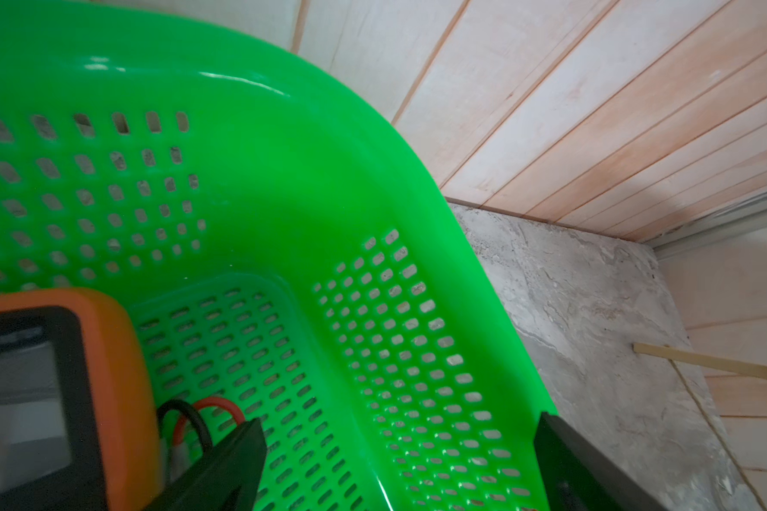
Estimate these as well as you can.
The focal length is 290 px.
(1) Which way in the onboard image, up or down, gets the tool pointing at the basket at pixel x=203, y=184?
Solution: up
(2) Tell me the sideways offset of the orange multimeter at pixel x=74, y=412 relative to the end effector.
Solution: 8.5cm left
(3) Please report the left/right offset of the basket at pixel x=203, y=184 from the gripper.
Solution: 7.2cm left
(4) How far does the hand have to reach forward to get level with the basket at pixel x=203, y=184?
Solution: 4.5cm
